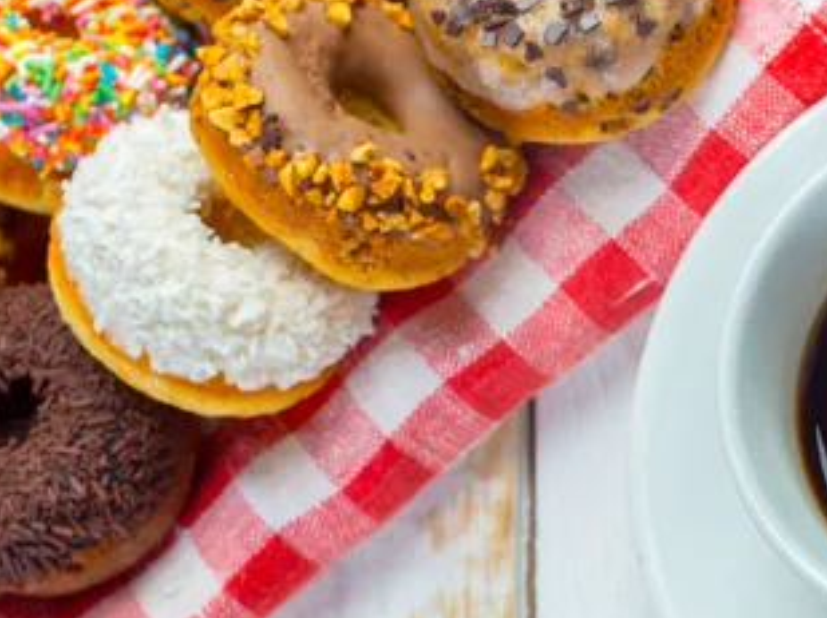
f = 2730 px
What is the longest measurement of the donut @ 349,140?
[a] 61.9 centimetres
[b] 6.5 centimetres
[c] 29.3 centimetres
[d] 13.8 centimetres
=> b
Estimate depth: the donut @ 349,140.
[a] 50.9 centimetres
[b] 26.2 centimetres
[c] 13.5 centimetres
=> a
